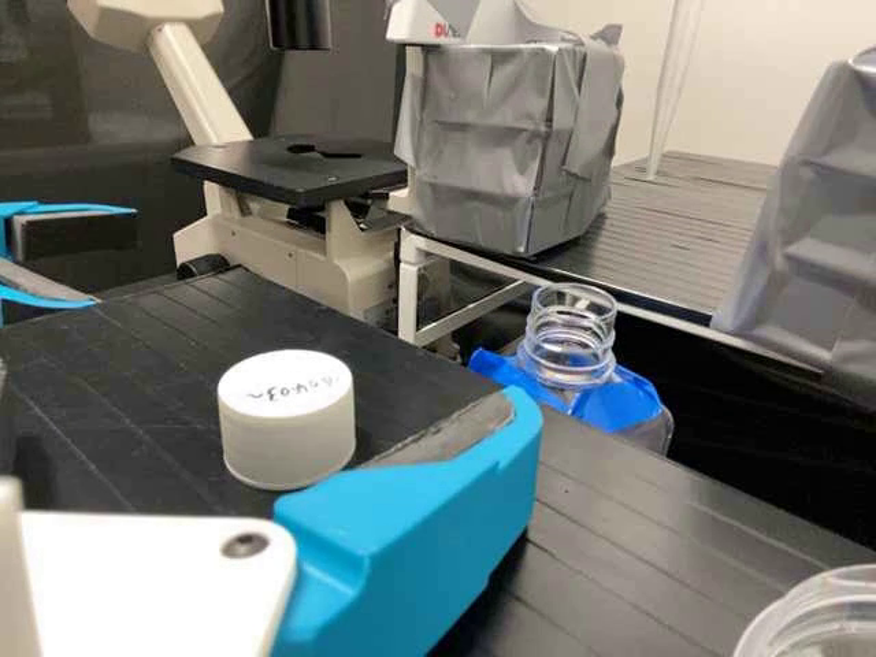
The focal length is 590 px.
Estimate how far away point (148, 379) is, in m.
0.221
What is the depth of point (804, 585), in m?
0.127
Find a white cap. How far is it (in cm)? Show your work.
Position in the image: (288, 416)
Edge pixels: (221, 424), (353, 415)
Size in the image = sqrt((353 - 221)**2 + (424 - 415)**2) = 132 px
Real size ~ 3.7 cm
Distance from the camera = focal length * real size / size in the image = 590 * 3.7 / 132 = 16.5 cm
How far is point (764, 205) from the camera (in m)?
0.238
